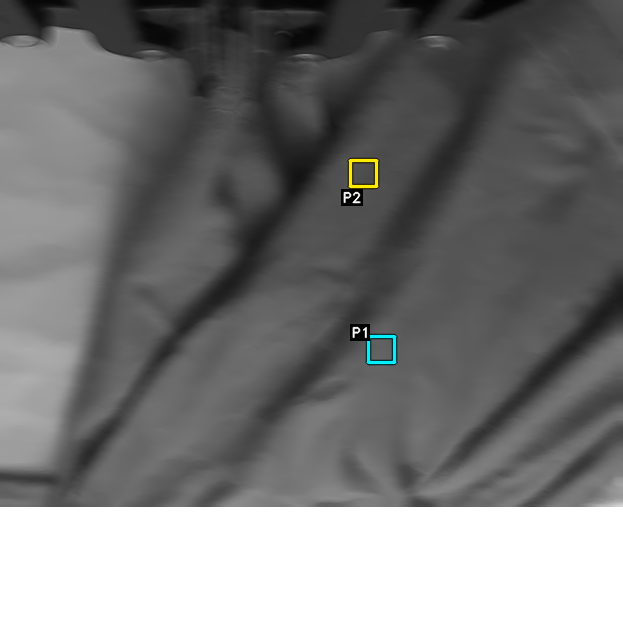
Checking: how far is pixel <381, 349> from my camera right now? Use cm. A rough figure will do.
22
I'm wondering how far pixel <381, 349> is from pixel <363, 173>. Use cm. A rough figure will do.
8
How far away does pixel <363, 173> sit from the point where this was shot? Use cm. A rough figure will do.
17
